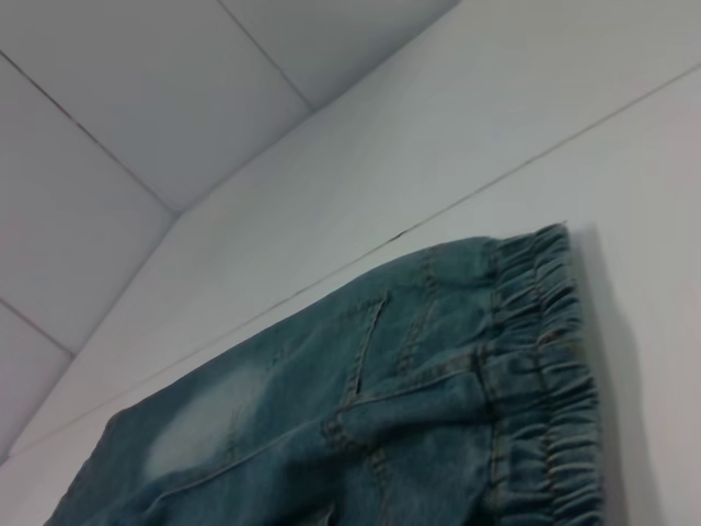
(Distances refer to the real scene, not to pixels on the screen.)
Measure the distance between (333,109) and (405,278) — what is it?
697 mm

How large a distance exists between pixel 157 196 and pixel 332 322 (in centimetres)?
94.7

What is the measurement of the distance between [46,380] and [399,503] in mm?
885

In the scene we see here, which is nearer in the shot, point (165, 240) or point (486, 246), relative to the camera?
point (486, 246)

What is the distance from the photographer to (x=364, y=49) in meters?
1.001

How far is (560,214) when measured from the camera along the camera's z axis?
1.237 ft

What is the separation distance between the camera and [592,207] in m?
0.360

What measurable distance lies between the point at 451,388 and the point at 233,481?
132mm

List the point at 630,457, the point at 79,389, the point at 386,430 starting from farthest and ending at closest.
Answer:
the point at 79,389 > the point at 386,430 > the point at 630,457

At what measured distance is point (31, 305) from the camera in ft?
3.374

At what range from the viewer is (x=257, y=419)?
42.7cm

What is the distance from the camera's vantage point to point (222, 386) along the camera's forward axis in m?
0.530

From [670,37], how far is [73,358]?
3.073 feet

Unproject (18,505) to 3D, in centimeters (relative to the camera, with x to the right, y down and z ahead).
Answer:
(-35.8, 25.5, 70.6)

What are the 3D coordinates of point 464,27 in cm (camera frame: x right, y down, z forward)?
(13.4, -29.3, 82.6)

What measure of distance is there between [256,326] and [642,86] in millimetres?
360

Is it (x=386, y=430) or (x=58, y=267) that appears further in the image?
(x=58, y=267)

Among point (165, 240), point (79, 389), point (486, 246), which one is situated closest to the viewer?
point (486, 246)

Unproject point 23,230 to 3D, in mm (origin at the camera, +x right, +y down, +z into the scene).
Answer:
(-529, -54, 1064)

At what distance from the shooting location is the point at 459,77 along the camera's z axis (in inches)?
27.57

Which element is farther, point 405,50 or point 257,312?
point 405,50

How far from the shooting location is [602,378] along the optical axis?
26.7 centimetres

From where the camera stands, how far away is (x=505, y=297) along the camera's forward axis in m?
0.310
